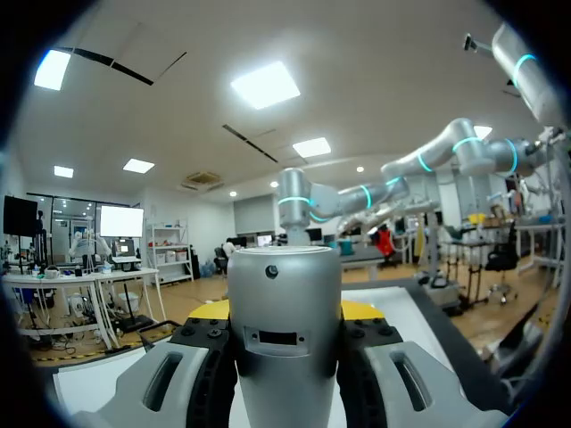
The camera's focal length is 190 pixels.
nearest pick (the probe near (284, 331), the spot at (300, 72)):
the probe near (284, 331)
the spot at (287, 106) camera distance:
2.16 m
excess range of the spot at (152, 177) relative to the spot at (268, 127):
0.87 m
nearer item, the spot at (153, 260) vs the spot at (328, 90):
the spot at (328, 90)
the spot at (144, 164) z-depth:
2.79 m
